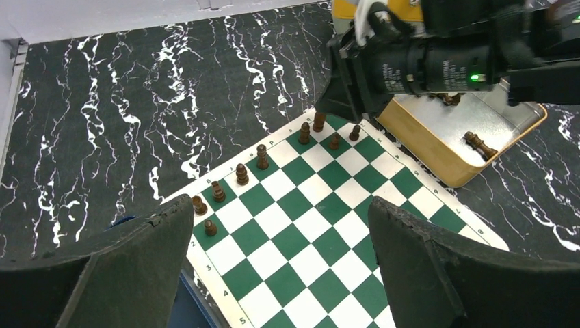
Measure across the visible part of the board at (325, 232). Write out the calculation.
True size: about 33.4 cm
Endpoints: (216, 303), (422, 170)
Apparent size = sqrt((422 - 216)^2 + (303 - 170)^2) = 245 px
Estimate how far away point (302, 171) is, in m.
0.427
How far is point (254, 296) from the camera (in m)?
0.342
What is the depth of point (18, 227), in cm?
37.4
